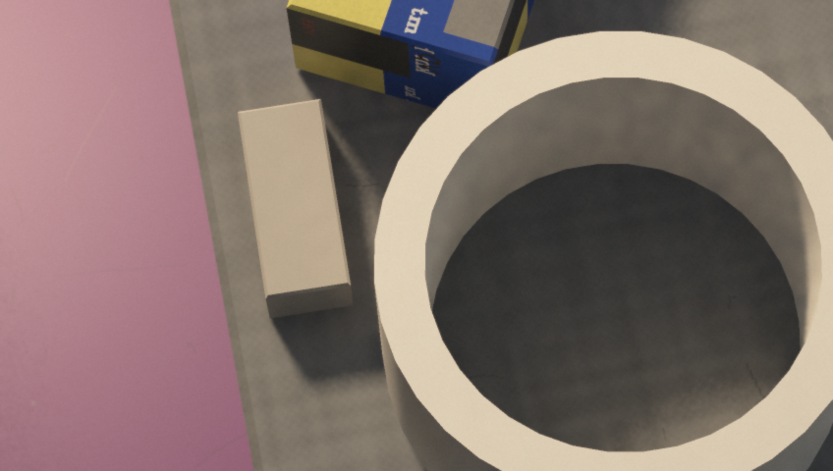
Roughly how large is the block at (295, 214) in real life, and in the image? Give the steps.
True size ~ 4.3 cm
Opposite edges: (279, 105), (311, 311)
Size in the image = sqrt((311 - 279)**2 + (311 - 105)**2) = 208 px
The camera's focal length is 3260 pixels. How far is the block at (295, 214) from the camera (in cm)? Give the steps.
Depth = focal length * true size / size in the image = 3260 * 4.3 / 208 = 67.4 cm
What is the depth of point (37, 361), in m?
1.567
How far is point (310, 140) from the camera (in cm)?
67.0
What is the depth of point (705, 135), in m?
0.654
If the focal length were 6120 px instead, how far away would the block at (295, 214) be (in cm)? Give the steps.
Depth = focal length * true size / size in the image = 6120 * 4.3 / 208 = 126.5 cm
